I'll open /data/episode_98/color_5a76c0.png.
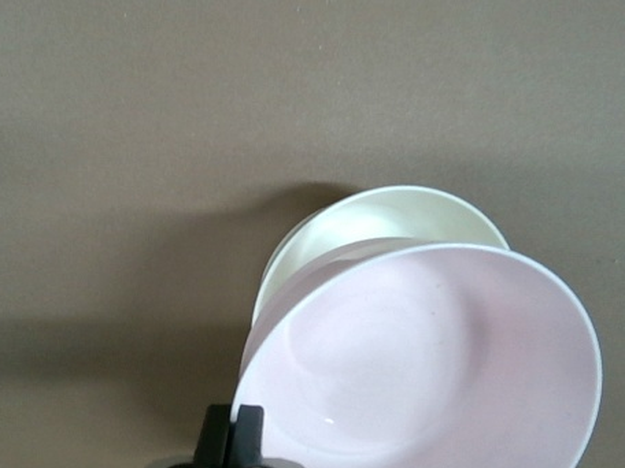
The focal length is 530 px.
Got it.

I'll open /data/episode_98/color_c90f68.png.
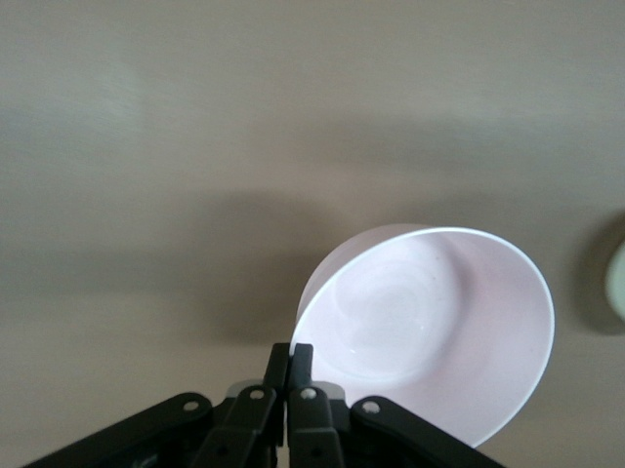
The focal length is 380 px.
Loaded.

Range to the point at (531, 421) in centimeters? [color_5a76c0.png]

The camera is 18.7 cm from the point at (531, 421).

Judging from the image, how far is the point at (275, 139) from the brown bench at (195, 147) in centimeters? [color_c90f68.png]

Roughly 5.3 cm in a straight line.

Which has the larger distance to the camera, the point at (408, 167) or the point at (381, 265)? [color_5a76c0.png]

the point at (408, 167)

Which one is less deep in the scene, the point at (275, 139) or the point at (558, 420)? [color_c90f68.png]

The point at (275, 139) is the nearer one.

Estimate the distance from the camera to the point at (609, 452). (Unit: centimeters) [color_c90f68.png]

Somewhere near 36.8 cm.

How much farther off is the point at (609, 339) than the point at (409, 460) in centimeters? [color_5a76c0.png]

Just about 9.9 cm.

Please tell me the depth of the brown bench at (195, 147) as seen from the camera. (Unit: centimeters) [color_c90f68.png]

25.1 cm from the camera.

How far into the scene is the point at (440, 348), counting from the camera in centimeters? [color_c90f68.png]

It's about 20.9 cm away.

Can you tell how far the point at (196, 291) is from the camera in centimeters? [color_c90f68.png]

That's 27.9 cm.

